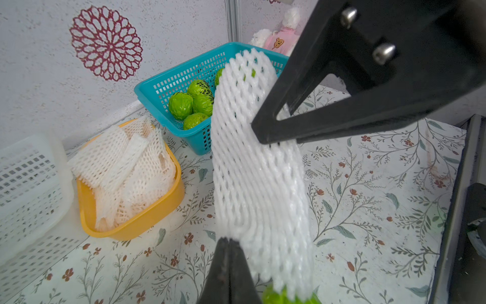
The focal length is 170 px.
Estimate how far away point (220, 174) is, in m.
0.119
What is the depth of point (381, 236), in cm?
25.7
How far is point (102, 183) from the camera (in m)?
0.279
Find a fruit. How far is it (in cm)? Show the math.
Pixel: (181, 99)
Opposite edges: (168, 105), (192, 106)
Apparent span = √((192 - 168)² + (106 - 105)²) = 24 px
True span ≈ 6.2 cm
Depth = focal length · true span / apparent span = 170 · 6.2 / 24 = 43.9 cm
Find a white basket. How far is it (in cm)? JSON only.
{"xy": [38, 240], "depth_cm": 21.7}
